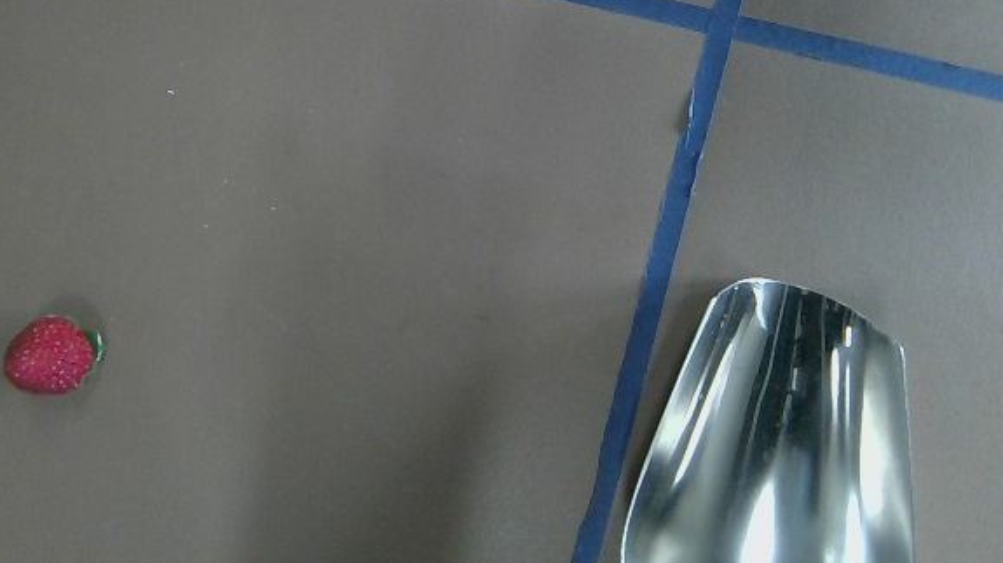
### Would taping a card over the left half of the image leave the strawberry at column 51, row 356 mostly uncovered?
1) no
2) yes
1

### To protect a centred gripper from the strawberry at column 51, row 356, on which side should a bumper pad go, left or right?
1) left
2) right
1

